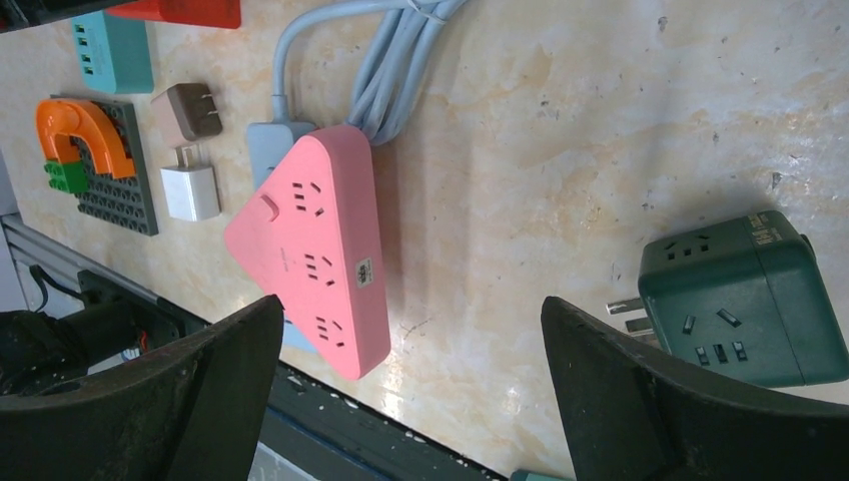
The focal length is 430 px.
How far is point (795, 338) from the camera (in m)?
0.154
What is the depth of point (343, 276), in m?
0.236
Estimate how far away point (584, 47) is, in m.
0.207
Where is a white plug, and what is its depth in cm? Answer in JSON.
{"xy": [189, 185], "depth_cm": 34.9}
